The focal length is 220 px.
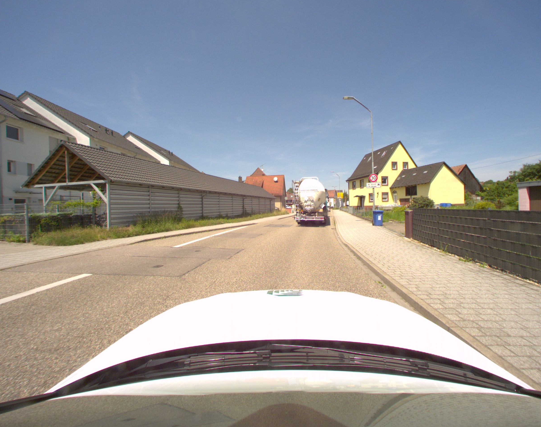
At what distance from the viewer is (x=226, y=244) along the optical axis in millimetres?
9219

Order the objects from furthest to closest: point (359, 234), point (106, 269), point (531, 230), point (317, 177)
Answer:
point (317, 177), point (359, 234), point (106, 269), point (531, 230)

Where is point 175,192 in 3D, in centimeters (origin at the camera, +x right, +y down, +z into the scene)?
(-660, -148, 1549)

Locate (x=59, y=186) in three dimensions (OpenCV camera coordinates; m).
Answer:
(-11.11, -1.41, 12.08)

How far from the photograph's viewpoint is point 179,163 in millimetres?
37820

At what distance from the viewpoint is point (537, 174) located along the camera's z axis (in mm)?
47771

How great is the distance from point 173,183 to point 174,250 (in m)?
8.45

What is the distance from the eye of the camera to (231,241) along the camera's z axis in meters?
10.1

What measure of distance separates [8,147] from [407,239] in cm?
2737

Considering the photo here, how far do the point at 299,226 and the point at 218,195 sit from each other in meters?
8.61

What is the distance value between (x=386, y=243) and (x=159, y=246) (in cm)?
886

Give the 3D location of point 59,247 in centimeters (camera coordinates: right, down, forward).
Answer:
(-776, 122, 850)

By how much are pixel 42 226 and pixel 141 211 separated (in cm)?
399

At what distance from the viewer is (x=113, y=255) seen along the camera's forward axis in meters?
7.47

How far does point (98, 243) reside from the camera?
941cm

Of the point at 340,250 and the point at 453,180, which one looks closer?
the point at 340,250

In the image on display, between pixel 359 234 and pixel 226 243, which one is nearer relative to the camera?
pixel 226 243

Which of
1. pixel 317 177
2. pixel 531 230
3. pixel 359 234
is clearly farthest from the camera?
pixel 317 177

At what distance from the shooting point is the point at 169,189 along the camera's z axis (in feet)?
49.6

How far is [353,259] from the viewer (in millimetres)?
6468

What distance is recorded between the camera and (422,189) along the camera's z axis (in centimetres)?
3127

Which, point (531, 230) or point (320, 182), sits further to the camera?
point (320, 182)

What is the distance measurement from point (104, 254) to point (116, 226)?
3.99m
